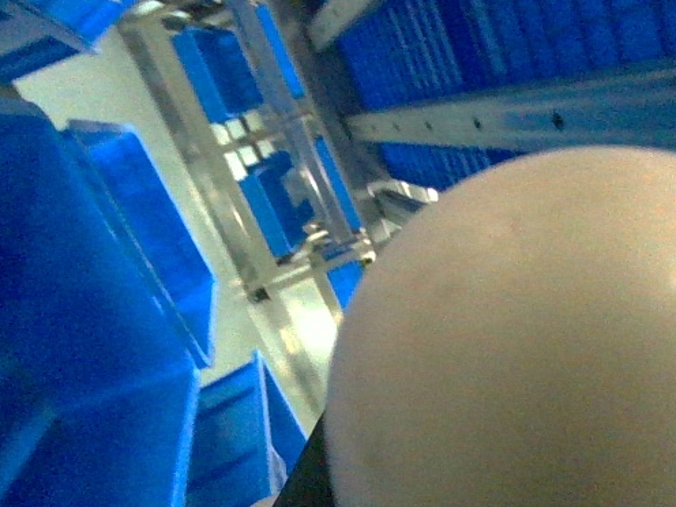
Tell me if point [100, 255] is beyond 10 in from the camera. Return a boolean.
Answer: True
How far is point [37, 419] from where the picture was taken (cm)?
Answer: Point [37, 419] sits about 55.2 cm away.
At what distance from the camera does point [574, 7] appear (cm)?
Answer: Point [574, 7] sits about 31.8 cm away.
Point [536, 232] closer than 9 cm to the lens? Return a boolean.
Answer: True
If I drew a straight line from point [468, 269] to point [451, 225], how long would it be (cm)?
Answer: I get 0.9 cm.
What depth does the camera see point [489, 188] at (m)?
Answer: Approximately 0.076 m.
